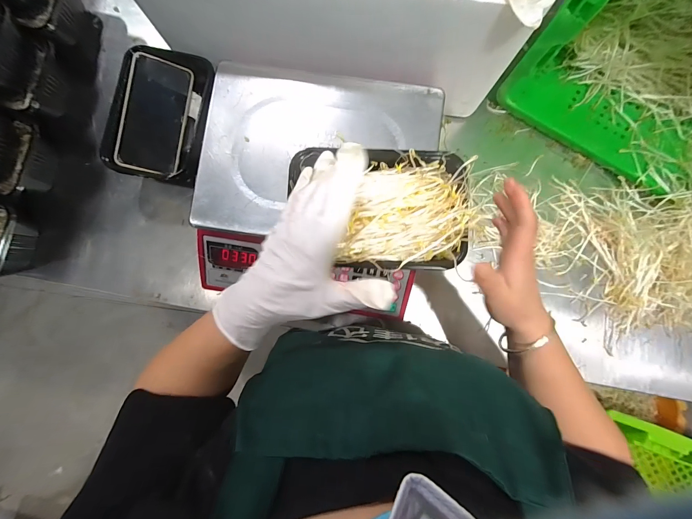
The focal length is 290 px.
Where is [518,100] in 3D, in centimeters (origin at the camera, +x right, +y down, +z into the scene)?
(27.6, -25.4, 47.1)

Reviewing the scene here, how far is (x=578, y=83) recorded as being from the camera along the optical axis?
473 millimetres

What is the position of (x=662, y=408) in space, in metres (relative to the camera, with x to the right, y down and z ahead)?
(0.742, 0.349, 0.691)

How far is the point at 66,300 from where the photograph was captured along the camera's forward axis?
47.25 inches

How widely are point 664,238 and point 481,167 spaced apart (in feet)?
0.95

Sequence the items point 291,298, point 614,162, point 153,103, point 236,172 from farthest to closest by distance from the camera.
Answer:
point 614,162, point 153,103, point 236,172, point 291,298

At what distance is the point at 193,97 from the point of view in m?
0.45

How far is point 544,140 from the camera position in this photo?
483mm

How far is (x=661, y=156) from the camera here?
456 millimetres

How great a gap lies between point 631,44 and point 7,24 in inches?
33.56

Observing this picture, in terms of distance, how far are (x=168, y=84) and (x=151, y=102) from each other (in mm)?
36

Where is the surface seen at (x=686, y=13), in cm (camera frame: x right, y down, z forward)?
(47.1, -34.1, 40.7)

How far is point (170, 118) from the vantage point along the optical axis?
43.1cm

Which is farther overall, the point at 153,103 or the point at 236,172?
the point at 153,103

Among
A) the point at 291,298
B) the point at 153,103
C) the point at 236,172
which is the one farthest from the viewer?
the point at 153,103

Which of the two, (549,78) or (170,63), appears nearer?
(170,63)

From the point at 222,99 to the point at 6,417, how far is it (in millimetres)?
1373

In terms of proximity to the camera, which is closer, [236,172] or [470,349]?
[236,172]

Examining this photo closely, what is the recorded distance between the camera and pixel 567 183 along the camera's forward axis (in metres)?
0.47

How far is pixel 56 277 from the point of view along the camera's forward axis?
0.48 m

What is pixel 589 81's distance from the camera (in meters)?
0.47

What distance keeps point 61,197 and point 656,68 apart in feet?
3.09

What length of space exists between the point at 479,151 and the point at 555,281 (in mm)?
240
